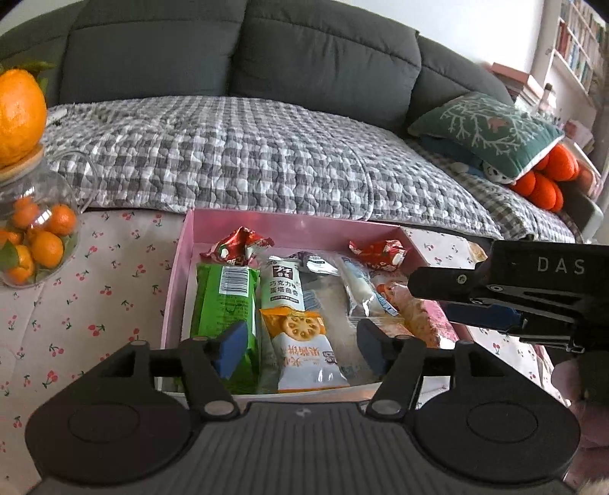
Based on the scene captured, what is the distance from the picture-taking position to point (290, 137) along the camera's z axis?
1.417 feet

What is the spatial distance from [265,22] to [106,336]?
0.875 m

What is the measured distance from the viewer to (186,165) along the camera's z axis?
31.9cm

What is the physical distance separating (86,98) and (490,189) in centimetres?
113.7

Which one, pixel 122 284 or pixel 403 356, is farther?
pixel 122 284

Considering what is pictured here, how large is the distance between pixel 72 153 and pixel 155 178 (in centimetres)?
14.8

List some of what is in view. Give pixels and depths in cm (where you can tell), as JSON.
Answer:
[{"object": "pink box", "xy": [182, 266]}, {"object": "green pack", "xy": [223, 300], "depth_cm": 19.3}, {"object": "cookie pack", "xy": [300, 342], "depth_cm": 18.5}, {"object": "cherry cloth", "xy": [95, 304], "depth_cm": 21.1}]

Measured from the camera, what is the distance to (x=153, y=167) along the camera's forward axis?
305 millimetres

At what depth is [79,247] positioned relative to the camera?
25.5cm

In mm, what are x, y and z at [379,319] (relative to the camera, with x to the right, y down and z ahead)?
(65, 51, 228)

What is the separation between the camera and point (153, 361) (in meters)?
0.084

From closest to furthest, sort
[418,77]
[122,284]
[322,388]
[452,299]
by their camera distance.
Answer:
[452,299], [322,388], [122,284], [418,77]

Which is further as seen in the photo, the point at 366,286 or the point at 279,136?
the point at 279,136

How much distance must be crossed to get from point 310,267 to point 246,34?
2.560ft

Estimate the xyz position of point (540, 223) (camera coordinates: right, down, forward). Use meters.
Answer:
(0.631, -0.093, 0.545)

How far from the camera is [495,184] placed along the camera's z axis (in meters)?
0.599

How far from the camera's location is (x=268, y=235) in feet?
1.012

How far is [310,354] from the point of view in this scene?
17.8 cm
